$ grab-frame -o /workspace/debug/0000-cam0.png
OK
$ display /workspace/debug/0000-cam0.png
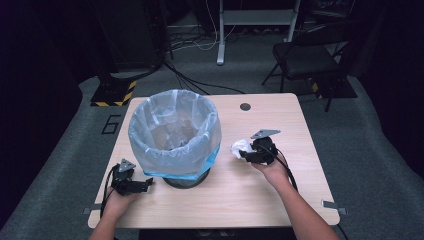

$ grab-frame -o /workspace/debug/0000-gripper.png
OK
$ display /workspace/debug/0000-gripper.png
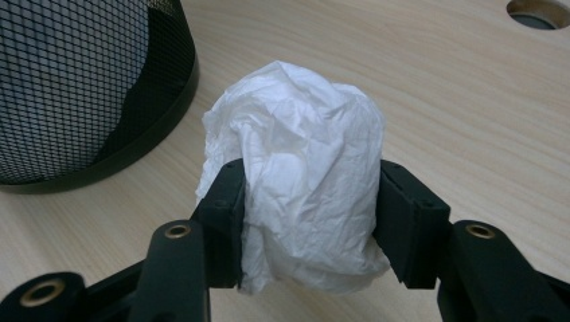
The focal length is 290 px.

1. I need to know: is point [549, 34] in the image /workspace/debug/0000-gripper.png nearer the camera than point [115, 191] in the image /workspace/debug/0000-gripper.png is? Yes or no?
No.
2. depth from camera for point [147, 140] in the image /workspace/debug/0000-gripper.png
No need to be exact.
About 20 cm.
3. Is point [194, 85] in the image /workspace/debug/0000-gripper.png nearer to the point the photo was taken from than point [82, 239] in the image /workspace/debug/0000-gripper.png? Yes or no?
No.
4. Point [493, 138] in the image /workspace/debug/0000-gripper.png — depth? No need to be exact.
Close to 19 cm.
